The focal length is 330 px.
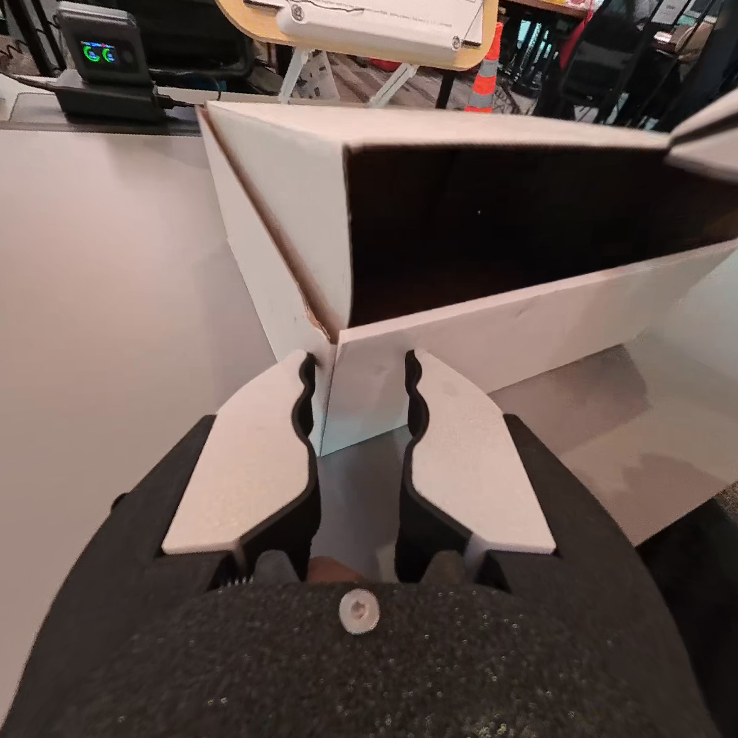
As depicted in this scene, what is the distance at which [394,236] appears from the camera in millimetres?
117

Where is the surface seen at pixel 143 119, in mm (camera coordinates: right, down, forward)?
(-285, -315, 429)

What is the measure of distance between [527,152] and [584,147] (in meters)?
0.023

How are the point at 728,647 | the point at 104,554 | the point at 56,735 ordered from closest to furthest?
the point at 56,735
the point at 104,554
the point at 728,647

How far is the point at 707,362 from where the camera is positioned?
325mm

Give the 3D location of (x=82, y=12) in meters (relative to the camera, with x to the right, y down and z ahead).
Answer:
(-0.316, -0.391, 0.375)

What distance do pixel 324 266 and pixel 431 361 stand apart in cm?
5.0

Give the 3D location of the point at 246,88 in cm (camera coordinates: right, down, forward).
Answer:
(-68.3, -155.0, 189.4)

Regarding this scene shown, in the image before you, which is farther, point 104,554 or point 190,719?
point 104,554

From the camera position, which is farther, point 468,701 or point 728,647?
point 728,647

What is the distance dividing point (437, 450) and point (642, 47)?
101.58 inches

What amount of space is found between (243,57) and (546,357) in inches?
73.21

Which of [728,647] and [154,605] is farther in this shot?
[728,647]

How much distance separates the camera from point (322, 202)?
102mm

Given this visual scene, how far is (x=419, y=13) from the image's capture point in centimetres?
38.9

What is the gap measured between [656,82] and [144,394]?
397.6cm

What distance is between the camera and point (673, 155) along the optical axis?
127 mm

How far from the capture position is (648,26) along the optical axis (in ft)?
4.793

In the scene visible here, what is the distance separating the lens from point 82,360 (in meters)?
0.210

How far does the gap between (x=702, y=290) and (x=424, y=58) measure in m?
0.433

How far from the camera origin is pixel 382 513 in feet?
0.605

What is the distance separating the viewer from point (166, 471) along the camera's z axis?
0.243 ft

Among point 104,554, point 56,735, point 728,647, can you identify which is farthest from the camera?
point 728,647
